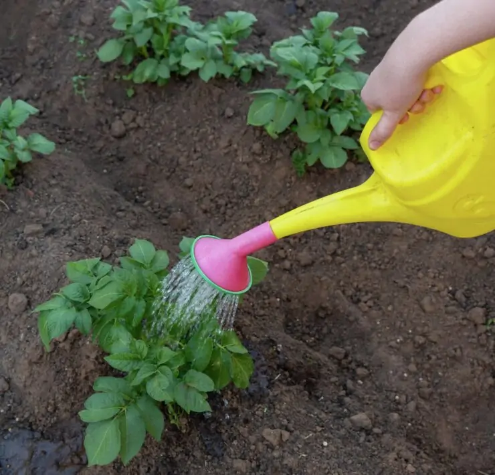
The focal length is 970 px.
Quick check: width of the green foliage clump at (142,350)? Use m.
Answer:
Around 0.24 metres, I'd say.
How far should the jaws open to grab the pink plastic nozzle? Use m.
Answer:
That'd be about 0.08 metres.
